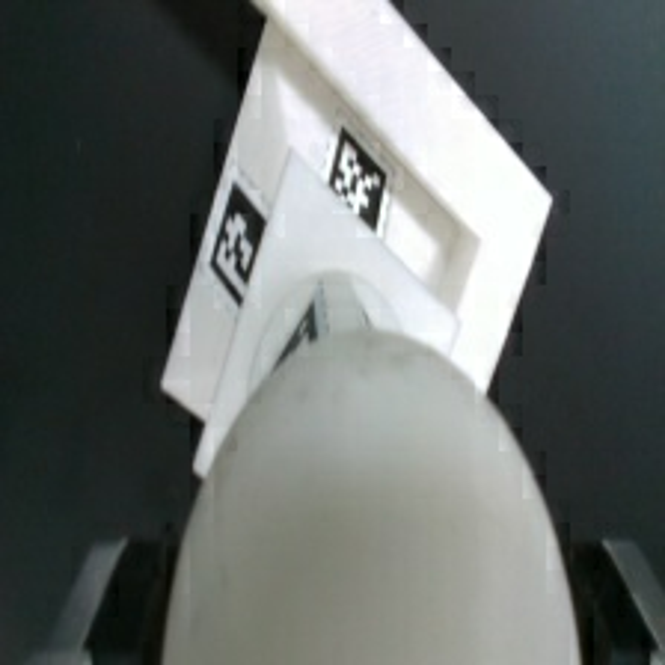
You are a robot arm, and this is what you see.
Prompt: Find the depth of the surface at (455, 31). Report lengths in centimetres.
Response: 18.6

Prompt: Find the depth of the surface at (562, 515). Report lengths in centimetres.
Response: 22.4

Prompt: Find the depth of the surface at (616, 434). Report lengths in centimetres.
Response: 22.2

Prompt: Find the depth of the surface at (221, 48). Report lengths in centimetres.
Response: 17.4

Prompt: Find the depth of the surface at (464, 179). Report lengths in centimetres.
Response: 16.5

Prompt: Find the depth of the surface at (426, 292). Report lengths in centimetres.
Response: 13.1

